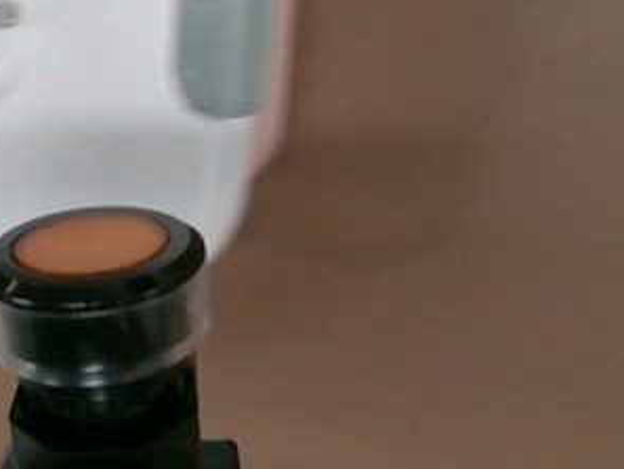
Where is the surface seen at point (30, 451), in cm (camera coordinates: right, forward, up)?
(-4.2, 12.0, -3.3)

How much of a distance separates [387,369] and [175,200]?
20.8 cm

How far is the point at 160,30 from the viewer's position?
0.31 m

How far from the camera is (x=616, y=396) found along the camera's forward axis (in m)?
0.46

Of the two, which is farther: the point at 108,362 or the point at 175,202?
the point at 175,202

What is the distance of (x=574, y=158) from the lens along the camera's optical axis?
43.6cm

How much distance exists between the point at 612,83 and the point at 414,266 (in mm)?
137

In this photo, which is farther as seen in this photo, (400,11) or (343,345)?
(343,345)

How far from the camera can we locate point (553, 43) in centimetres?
42.5

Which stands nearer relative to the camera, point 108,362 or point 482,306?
point 108,362

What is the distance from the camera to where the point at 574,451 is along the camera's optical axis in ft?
1.55

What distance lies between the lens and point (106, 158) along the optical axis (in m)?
0.34

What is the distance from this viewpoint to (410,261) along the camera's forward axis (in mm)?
471

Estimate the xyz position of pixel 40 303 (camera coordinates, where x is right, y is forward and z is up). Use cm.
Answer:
(-3.7, 10.7, -1.0)

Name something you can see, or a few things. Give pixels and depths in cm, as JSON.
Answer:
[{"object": "orange switch", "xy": [93, 373], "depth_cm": 11.1}]

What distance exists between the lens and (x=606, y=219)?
1.441 feet

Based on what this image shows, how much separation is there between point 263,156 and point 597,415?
0.22 metres

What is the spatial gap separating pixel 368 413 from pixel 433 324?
0.229 feet
